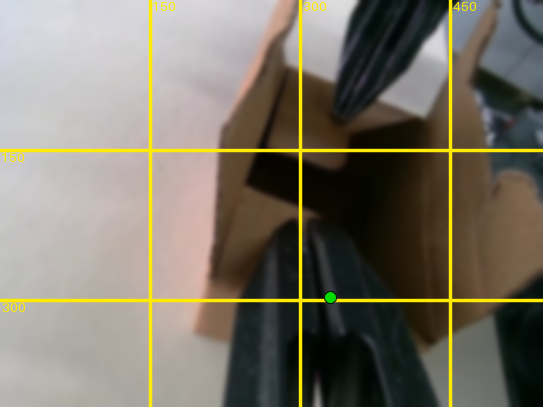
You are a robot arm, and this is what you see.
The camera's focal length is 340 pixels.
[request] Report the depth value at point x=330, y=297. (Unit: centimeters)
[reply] ~6.2 centimetres.
